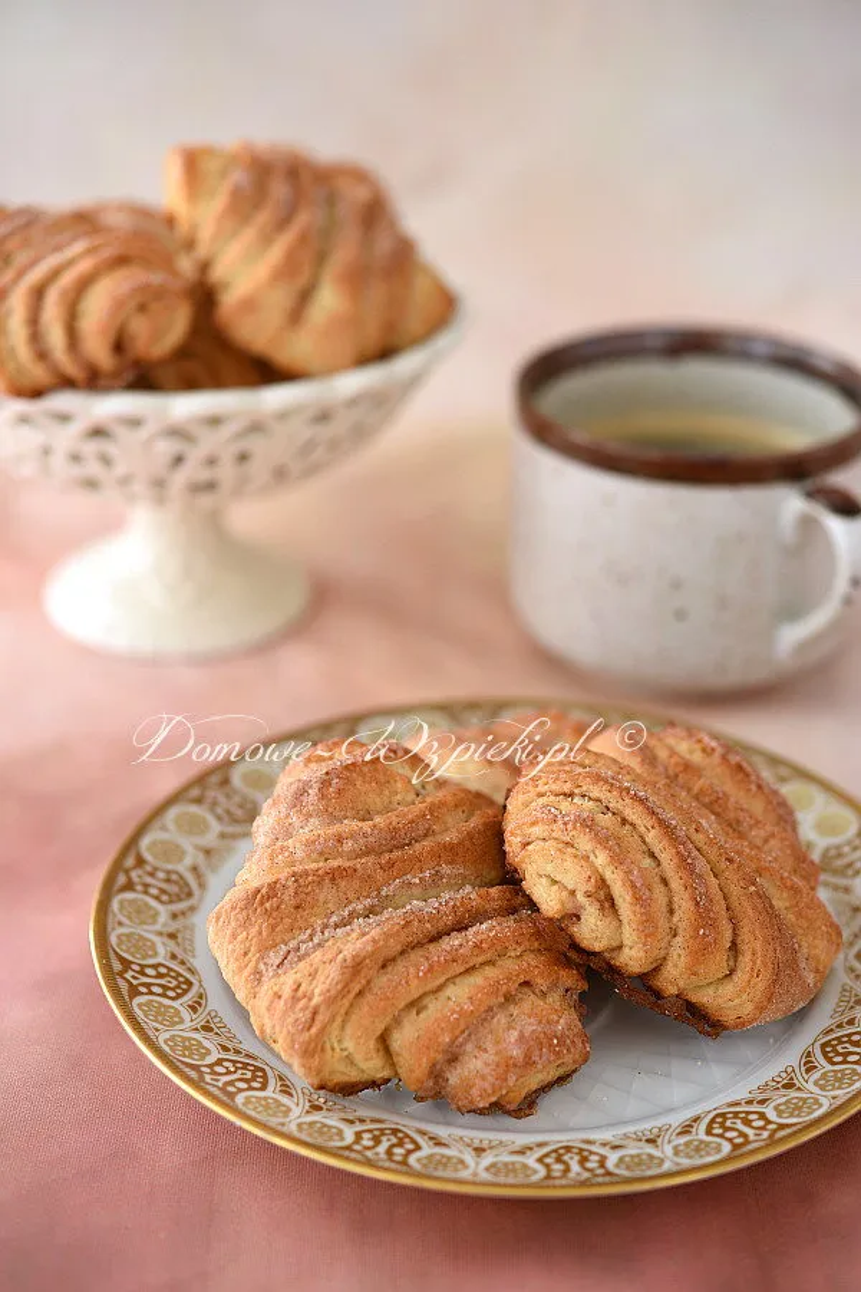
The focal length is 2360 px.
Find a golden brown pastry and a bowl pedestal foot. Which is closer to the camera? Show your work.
Golden brown pastry: pixel (395, 939), depth: about 55.1 cm
Bowl pedestal foot: pixel (174, 589), depth: about 78.5 cm
Depths: 55.1 < 78.5
Answer: golden brown pastry
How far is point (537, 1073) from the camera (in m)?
0.55
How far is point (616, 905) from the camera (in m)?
0.56
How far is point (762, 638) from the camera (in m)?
0.74
